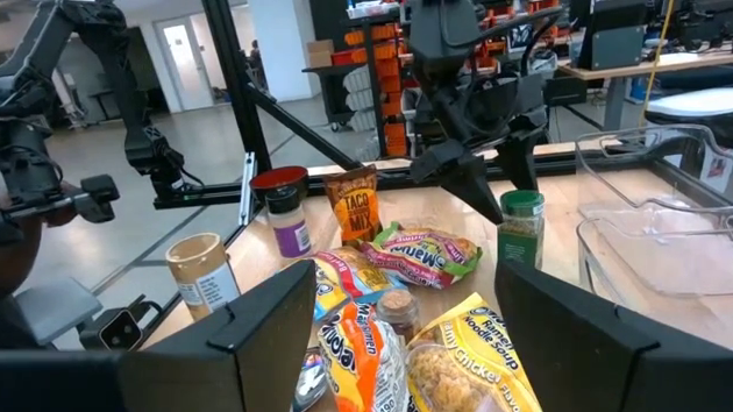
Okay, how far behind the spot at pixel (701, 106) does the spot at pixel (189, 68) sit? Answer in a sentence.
The offset in depth of the spot at pixel (189, 68) relative to the spot at pixel (701, 106) is 3.50 metres.
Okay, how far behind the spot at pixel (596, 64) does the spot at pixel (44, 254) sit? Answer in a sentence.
The offset in depth of the spot at pixel (44, 254) relative to the spot at pixel (596, 64) is 0.74 metres.
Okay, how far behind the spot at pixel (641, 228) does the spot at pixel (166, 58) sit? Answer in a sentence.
The offset in depth of the spot at pixel (166, 58) relative to the spot at pixel (641, 228) is 4.68 metres.
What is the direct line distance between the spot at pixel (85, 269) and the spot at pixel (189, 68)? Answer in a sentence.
The distance from the spot at pixel (85, 269) to the spot at pixel (189, 68) is 3.71 metres.
